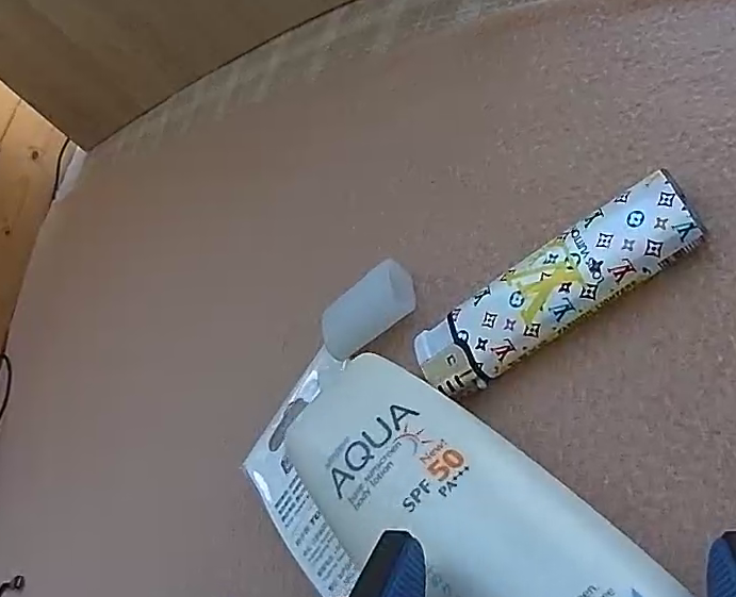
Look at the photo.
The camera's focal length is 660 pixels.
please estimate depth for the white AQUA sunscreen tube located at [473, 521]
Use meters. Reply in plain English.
It's roughly 0.126 m from the lens.

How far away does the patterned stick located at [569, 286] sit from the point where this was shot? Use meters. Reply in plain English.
The patterned stick located at [569, 286] sits about 0.151 m away.

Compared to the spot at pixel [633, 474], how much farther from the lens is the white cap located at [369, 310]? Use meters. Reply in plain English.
Estimated 0.067 m.

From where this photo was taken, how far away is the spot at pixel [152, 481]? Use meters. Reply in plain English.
0.292 m or so.

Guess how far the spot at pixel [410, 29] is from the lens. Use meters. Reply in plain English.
Looks like 0.272 m.

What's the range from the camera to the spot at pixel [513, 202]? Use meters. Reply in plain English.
I'd estimate 0.187 m.

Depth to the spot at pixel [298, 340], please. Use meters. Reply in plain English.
Looks like 0.239 m.

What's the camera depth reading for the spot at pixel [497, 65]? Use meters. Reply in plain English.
It's about 0.217 m away.

